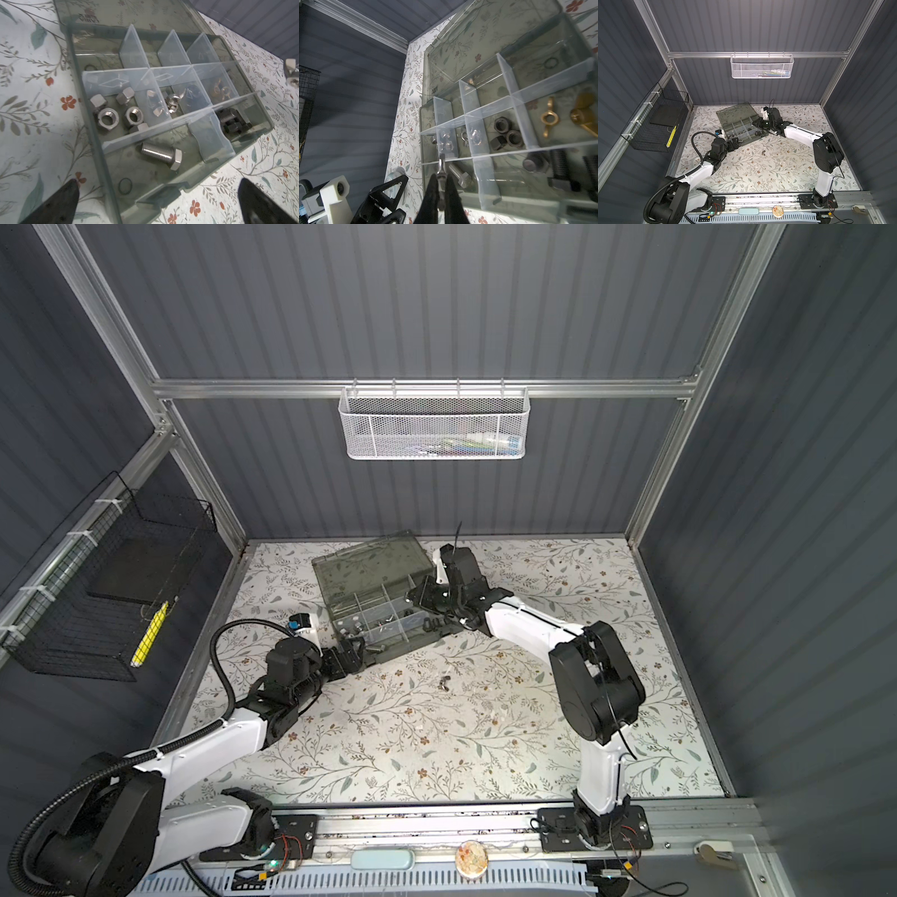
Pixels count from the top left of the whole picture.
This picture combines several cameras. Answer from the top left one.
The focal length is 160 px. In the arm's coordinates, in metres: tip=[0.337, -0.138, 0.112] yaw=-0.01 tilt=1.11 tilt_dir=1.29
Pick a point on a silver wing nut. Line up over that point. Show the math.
Silver wing nut: pixel (298, 76)
Spot straight below the gripper: (114, 195)
Error right in the picture ≈ 0.120 m
Error up in the picture ≈ 0.085 m
Picture right, in the arm's axes = (cos(yaw), sin(yaw)) = (cos(-0.01), sin(-0.01)) = (1.000, -0.010)
Picture up, in the arm's axes = (-sin(yaw), cos(yaw)) = (0.010, 1.000)
Move = error right × picture right + error up × picture up = 0.120 × (1.000, -0.010) + 0.085 × (0.010, 1.000) = (0.121, 0.084) m
Goal = tip + move = (0.337, -0.138) + (0.121, 0.084) = (0.458, -0.054) m
Length of the move = √(0.121² + 0.084²) = 0.147 m
Lined up before the move (within 0.02 m)? 0.147 ≥ 0.02, so no
